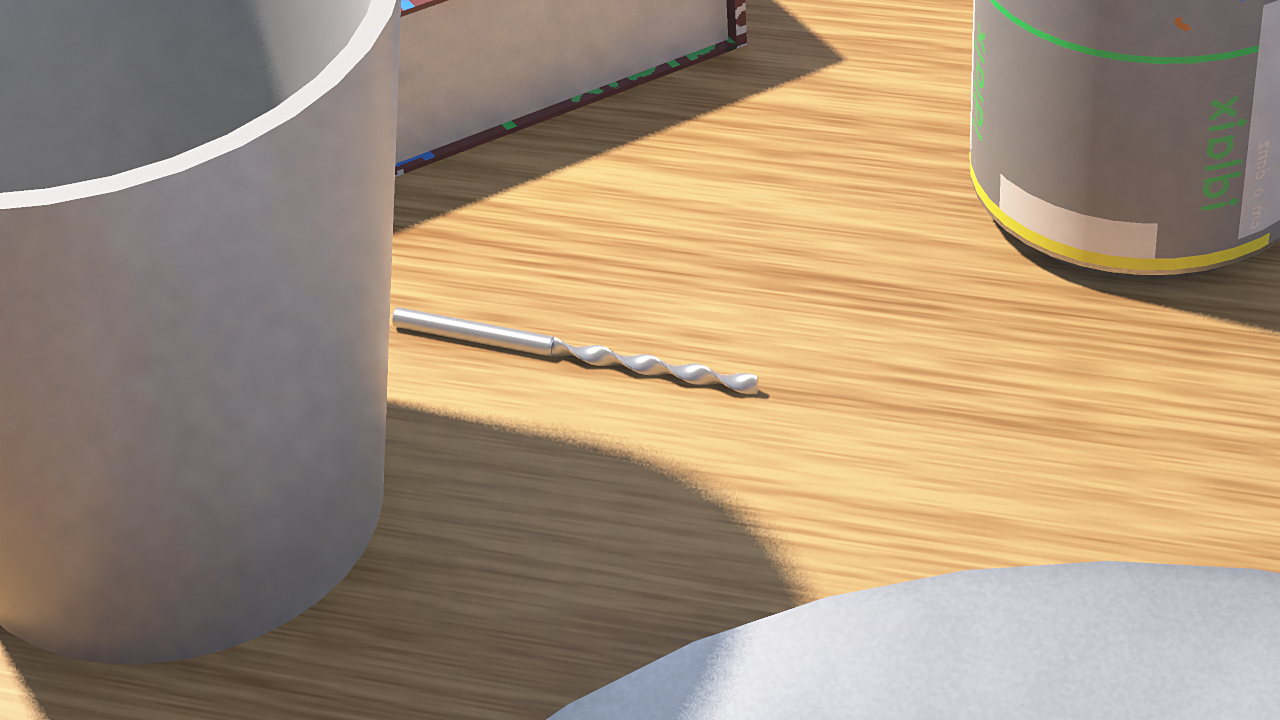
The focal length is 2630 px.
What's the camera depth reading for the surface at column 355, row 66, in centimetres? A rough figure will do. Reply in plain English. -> In camera coordinates, the surface at column 355, row 66 has a depth of 30 centimeters.
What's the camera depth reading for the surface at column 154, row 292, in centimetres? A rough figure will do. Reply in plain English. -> In camera coordinates, the surface at column 154, row 292 has a depth of 30 centimeters.
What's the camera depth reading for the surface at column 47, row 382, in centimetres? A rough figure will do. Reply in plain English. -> In camera coordinates, the surface at column 47, row 382 has a depth of 30 centimeters.
